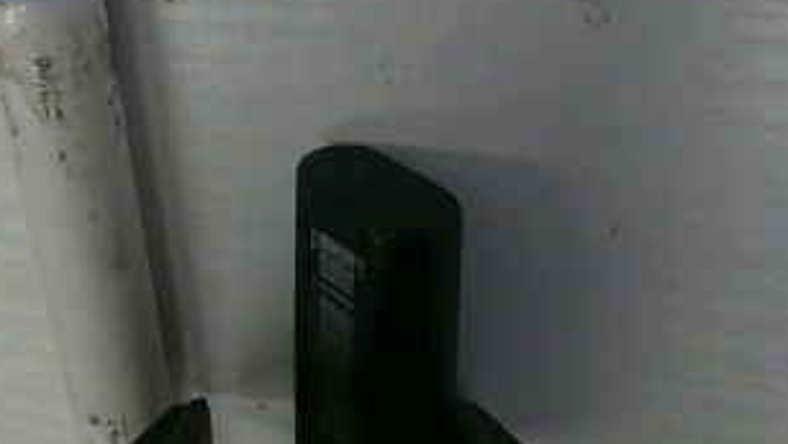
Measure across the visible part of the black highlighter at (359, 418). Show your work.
Actual span ≈ 2.0 cm
Edges: (296, 418), (445, 418)
Span in the image = 445 − 296 = 149 px
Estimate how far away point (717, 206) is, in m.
0.120
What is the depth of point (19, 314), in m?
0.157
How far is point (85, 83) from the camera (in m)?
0.117
